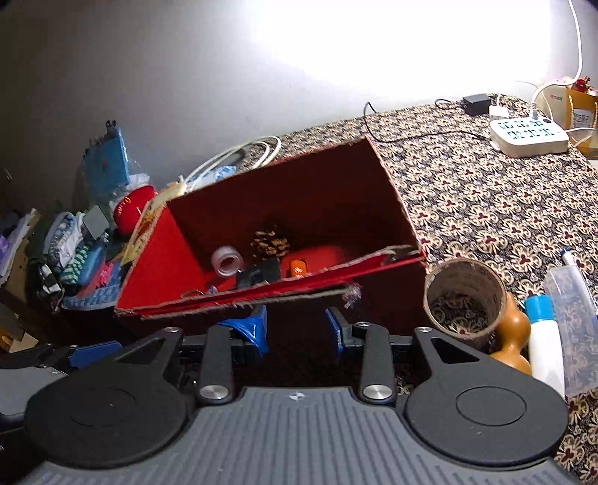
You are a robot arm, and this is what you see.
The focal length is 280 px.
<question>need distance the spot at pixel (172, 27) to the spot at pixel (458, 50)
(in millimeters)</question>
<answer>688 mm</answer>
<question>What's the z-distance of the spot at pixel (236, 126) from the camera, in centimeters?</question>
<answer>67.7 cm</answer>
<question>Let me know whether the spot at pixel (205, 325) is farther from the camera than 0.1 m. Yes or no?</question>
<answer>yes</answer>
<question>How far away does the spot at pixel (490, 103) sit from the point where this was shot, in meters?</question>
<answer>0.447 m</answer>
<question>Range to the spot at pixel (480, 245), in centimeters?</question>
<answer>28.2 cm</answer>
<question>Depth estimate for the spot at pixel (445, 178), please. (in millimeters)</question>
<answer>385 mm</answer>
